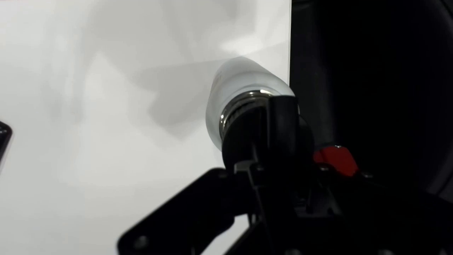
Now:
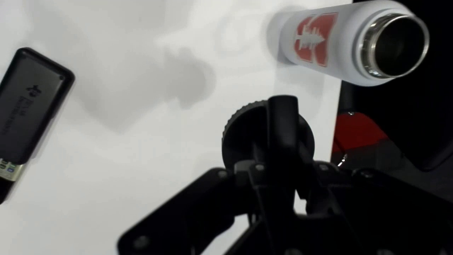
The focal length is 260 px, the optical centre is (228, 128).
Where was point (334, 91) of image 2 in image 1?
hidden
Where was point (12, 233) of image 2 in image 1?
out of view
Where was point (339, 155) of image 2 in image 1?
hidden
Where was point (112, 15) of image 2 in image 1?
[40, 72]
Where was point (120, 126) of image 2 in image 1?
[60, 175]
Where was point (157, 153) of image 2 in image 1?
[100, 201]
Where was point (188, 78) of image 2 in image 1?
[122, 128]
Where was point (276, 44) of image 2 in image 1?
[210, 91]
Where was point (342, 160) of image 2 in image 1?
hidden
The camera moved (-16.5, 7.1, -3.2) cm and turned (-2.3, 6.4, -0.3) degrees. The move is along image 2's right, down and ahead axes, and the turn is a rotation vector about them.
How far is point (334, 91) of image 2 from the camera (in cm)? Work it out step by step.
In image 1: hidden, so can't triangulate
Estimated depth ≈ 51.3 cm
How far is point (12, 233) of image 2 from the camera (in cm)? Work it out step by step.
In image 1: out of view, so can't triangulate
Estimated depth ≈ 52.9 cm
